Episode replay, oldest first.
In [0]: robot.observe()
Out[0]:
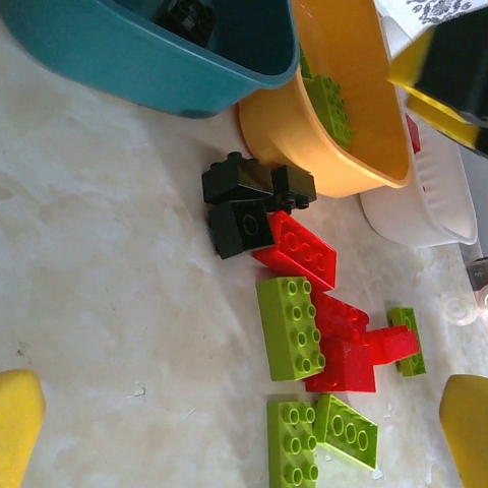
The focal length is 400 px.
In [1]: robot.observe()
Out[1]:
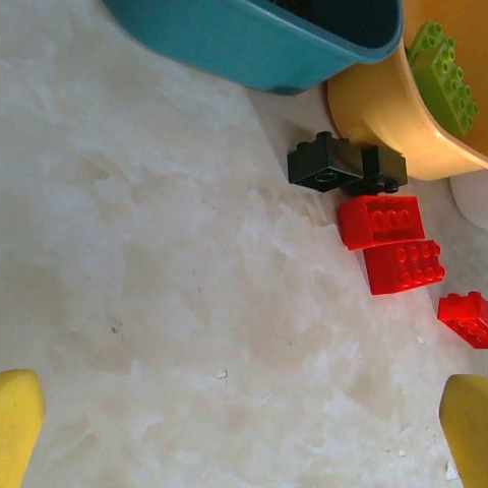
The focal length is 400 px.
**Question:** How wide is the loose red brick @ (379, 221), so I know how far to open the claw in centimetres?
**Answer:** 3.1

